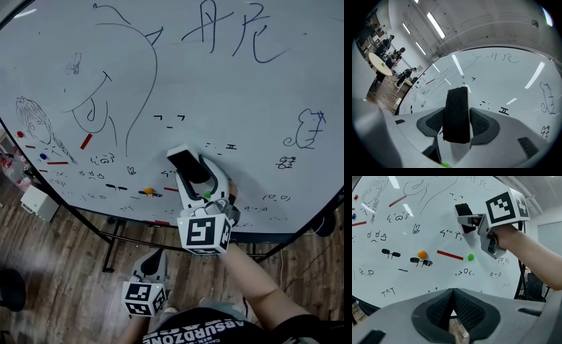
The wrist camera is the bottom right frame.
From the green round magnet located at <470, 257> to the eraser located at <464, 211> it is 0.172 m.
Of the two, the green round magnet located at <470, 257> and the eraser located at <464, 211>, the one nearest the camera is the eraser.
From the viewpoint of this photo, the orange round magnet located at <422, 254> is 0.233 m away.
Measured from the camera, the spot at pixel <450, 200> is 0.242 m away.
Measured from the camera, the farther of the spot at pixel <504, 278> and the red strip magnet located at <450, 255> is the spot at pixel <504, 278>.
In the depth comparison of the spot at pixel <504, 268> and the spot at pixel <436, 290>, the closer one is the spot at pixel <436, 290>.
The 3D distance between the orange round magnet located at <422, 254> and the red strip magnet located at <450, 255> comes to 0.104 m.
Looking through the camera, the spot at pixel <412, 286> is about 0.244 m away.
